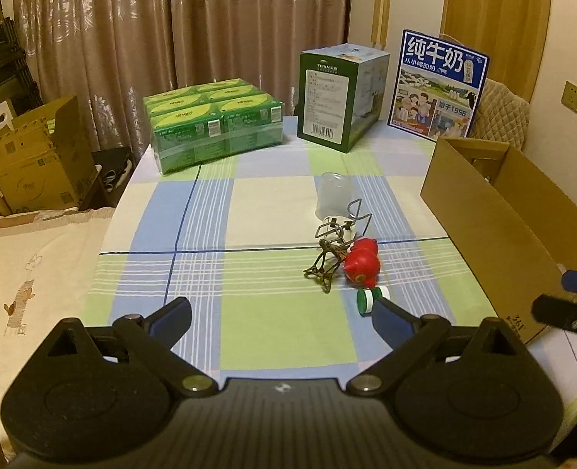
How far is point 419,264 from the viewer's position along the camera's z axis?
1.295 ft

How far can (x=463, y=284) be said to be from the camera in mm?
367

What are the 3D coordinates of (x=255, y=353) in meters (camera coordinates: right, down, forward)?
(-0.036, 0.130, 0.294)

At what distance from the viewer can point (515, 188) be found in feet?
1.508

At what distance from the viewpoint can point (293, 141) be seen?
628 mm

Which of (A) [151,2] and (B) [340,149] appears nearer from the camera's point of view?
(B) [340,149]

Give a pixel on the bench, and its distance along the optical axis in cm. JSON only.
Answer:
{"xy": [251, 343], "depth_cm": 30.2}

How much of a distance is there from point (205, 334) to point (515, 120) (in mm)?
1083

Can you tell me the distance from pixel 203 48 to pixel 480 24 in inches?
48.30

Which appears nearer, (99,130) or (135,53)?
(135,53)

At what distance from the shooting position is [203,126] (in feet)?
1.614

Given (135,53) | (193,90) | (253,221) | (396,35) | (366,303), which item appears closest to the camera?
(366,303)

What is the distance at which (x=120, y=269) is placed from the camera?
361mm

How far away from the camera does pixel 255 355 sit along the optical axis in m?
0.292

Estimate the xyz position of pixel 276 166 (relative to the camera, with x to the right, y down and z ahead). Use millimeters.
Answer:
(-23, -133, 554)

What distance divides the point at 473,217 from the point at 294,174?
0.326m

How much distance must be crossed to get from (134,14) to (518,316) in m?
1.764

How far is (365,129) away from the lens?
0.674 meters
